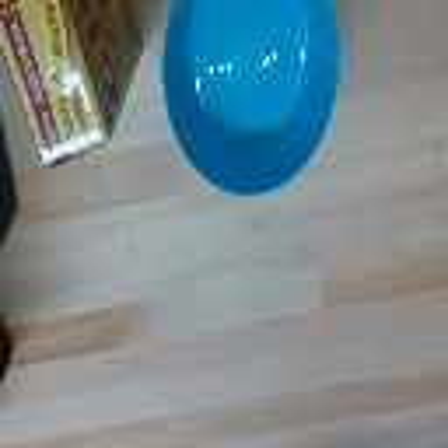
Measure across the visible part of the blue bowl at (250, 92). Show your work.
True size ≈ 13.0 cm
Edges: (166, 98), (334, 98)
Size in the image = 334 − 166 = 168 px
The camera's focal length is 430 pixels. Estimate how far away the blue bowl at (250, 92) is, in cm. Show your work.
Depth = focal length × true size / size in the image = 430 × 13.0 / 168 = 33.3 cm
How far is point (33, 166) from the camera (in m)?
0.380
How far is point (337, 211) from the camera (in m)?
0.387
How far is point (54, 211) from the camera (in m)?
0.392
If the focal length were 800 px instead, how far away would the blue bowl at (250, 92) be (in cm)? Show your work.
Depth = focal length × true size / size in the image = 800 × 13.0 / 168 = 61.9 cm
